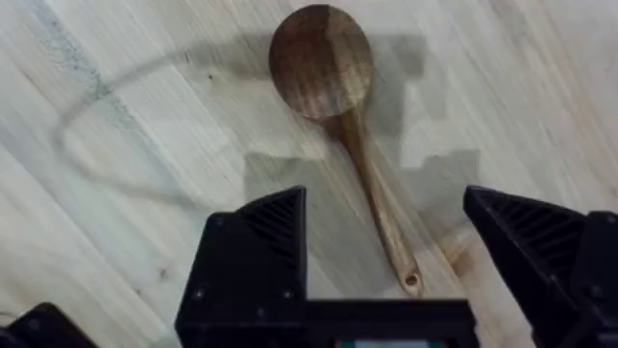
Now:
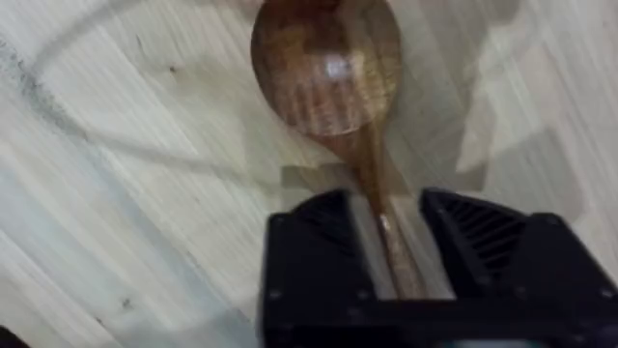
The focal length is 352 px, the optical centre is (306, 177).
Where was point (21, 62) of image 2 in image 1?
[98, 75]
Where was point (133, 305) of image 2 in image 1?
[169, 275]
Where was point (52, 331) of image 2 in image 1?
[96, 304]
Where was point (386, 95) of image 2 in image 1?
[363, 87]
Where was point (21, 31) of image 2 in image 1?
[101, 53]
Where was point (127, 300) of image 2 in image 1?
[164, 270]
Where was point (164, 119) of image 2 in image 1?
[203, 113]
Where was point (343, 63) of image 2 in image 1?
[331, 68]
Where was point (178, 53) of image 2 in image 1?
[214, 65]
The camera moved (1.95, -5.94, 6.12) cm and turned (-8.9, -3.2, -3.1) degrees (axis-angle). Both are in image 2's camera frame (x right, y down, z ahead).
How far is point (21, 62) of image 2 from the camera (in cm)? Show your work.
Match in image 1: (98, 75)
Lens distortion: small
Corrected for the turn = (98, 75) rotated by (8.9, 3.2, 3.1) degrees = (119, 6)
Disparity in x = 119 − 21 = 98 px
Pixels from centre = 119 − 306 = -187 px
Depth = (focal length × move right − pixels from centre × move ahead) / disparity = (352 × 1.95 − (-187) × 6.12) / 98 = (686.4 − (-1144.44)) / 98 = 1830.84 / 98 = 18.7 cm
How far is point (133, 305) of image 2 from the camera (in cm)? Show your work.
Match in image 1: (169, 275)
Lens distortion: small
Corrected for the turn = (169, 275) rotated by (8.9, 3.2, 3.1) degrees = (191, 210)
Disparity in y = 210 − 305 = -95 px
Pixels from centre = 210 − 177 = 33 px
Depth = (focal length × move down − pixels from centre × move ahead) / disparity = (352 × (-5.94) − 33 × 6.12) / (-95) = (-2090.88 − 201.96) / (-95) = -2292.84 / (-95) = 24.1 cm
